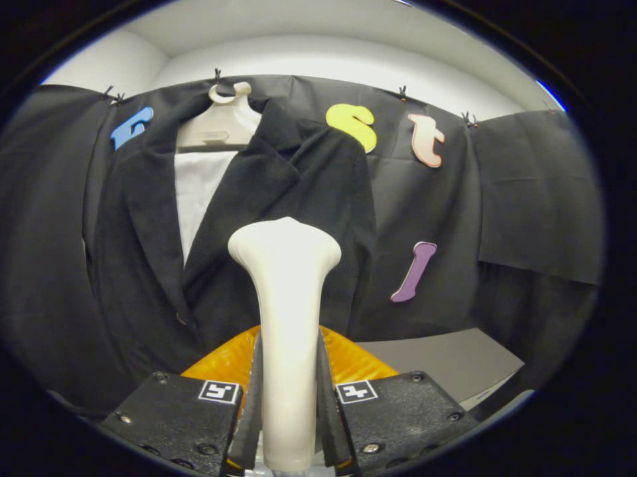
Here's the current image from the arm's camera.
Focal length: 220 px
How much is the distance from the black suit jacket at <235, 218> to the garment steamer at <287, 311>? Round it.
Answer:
13 cm
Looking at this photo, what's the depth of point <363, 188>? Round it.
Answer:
26 cm
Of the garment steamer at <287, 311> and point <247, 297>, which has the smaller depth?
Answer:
the garment steamer at <287, 311>
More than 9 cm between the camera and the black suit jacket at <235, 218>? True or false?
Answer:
true
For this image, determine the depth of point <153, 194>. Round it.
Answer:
20 cm
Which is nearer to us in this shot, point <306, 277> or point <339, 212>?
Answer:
point <306, 277>
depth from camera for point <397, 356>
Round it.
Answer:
42 cm
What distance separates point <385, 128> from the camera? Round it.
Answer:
69 cm
